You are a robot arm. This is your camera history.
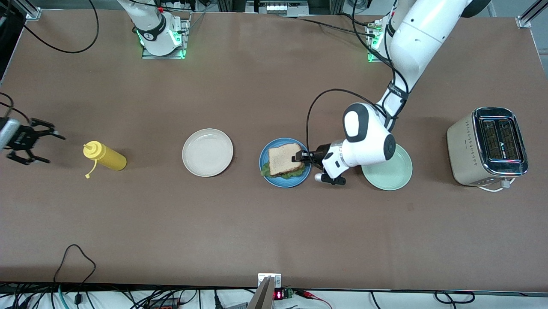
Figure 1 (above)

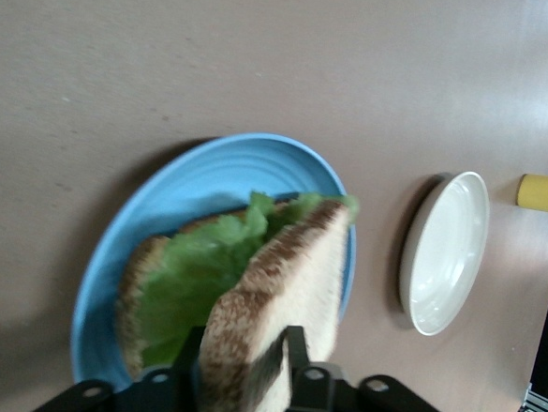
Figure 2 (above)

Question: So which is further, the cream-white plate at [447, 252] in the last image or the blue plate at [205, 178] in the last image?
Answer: The cream-white plate

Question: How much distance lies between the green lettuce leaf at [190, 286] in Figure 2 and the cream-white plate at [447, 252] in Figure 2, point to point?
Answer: Approx. 395 mm

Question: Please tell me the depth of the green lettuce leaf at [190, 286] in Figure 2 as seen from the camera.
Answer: Approx. 181 mm

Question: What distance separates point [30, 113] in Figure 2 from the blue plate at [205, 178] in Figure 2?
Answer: Approx. 85 mm

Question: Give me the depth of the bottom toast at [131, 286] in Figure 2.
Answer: Approx. 175 mm

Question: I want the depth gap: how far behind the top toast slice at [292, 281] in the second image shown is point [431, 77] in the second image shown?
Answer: Approx. 218 mm

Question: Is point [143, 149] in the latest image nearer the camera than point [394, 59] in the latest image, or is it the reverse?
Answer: Point [143, 149] in the latest image

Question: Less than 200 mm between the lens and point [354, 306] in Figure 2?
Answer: No

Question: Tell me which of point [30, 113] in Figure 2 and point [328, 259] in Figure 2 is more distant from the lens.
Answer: Point [328, 259] in Figure 2

